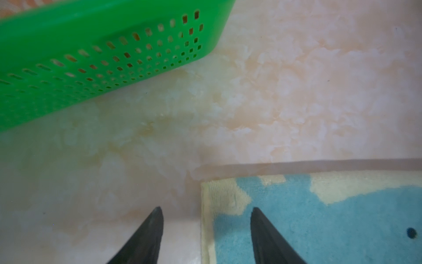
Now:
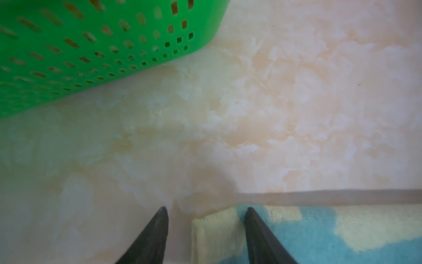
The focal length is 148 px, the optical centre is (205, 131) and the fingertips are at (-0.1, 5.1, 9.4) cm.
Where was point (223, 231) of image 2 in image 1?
[224, 190]
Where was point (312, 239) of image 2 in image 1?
[294, 196]
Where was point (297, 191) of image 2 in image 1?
[281, 162]
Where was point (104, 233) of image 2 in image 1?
[134, 197]
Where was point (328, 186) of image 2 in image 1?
[305, 158]
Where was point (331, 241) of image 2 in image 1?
[308, 197]
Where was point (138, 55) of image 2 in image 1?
[162, 61]
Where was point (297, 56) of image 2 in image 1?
[280, 60]
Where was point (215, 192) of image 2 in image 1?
[218, 164]
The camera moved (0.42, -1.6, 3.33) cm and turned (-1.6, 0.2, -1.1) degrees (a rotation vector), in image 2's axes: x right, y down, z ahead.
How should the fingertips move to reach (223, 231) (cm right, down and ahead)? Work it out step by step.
Match in image 1: (224, 190)
Lens distortion: small
Corrected for the turn = (224, 190) rotated by (1.6, -0.2, 1.1) degrees = (222, 186)
Disparity in y = 186 - 231 = -45 px
Pixels from centre = 186 - 131 = 55 px
Depth = (focal length * move down - pixels from centre * move ahead) / disparity = (148 * (-1.6) - 55 * 3.33) / (-45) = (-236.8 - 183.15) / (-45) = -419.95 / (-45) = 9.3 cm
Right of the camera ~ 1.1 cm
Down from the camera ~ 5.9 cm
From the fingertips = (right, down, depth) - fingertips = (1.1, 5.9, 9.3) - (-0.1, 5.1, 9.4) = (1.2, 0.8, -0.1) cm
Between the fingers? yes
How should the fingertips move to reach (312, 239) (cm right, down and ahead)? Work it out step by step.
Match in image 1: (294, 196)
Lens distortion: small
Corrected for the turn = (294, 196) rotated by (1.6, -0.2, 1.1) degrees = (291, 193)
Disparity in y = 193 - 239 = -46 px
Pixels from centre = 193 - 131 = 62 px
Depth = (focal length * move down - pixels from centre * move ahead) / disparity = (148 * (-1.6) - 62 * 3.33) / (-46) = (-236.8 - 206.46) / (-46) = -443.26 / (-46) = 9.6 cm
Right of the camera ~ 7.0 cm
Down from the camera ~ 6.6 cm
From the fingertips = (right, down, depth) - fingertips = (7.0, 6.6, 9.6) - (-0.1, 5.1, 9.4) = (7.1, 1.5, 0.2) cm
Between the fingers? no
